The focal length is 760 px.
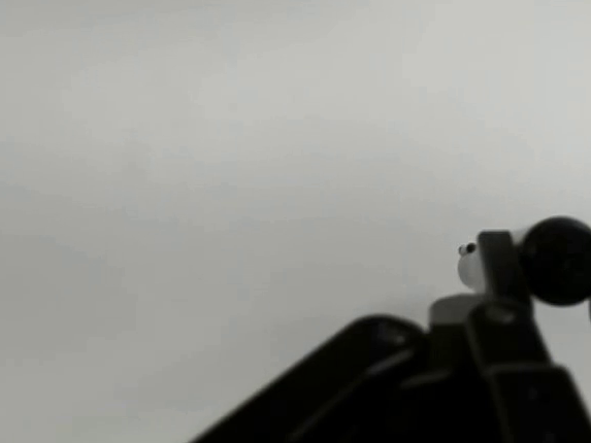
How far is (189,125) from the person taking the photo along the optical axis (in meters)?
0.31

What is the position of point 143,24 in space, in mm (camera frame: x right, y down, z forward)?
(-59, -78, 311)

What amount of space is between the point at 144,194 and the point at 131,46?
59 millimetres

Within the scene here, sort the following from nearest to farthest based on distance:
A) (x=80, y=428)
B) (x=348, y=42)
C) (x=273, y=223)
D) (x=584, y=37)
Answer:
(x=80, y=428) → (x=273, y=223) → (x=348, y=42) → (x=584, y=37)

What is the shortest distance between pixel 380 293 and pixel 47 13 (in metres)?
0.17

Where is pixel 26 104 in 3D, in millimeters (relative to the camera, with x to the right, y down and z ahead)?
(-96, -43, 295)

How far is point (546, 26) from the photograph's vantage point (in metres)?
0.37

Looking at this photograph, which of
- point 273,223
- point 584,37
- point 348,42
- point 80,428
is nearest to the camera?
point 80,428

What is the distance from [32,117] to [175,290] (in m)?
0.08

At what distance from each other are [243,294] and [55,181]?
8.0 centimetres

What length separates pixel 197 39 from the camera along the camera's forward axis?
12.44 inches

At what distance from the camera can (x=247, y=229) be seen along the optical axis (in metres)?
0.31

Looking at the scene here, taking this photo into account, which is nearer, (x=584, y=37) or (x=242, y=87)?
(x=242, y=87)

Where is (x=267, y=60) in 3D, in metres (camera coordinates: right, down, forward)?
(-0.011, -0.068, 0.322)

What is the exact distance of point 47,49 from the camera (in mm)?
300

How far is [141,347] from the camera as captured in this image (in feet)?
0.95

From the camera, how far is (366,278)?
0.32 metres

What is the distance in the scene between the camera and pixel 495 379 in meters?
0.10

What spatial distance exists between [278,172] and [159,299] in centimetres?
6.8

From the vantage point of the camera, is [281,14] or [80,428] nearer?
[80,428]

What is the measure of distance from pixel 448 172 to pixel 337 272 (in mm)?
70

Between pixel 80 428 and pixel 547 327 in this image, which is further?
pixel 547 327

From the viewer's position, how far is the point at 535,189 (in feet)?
1.14
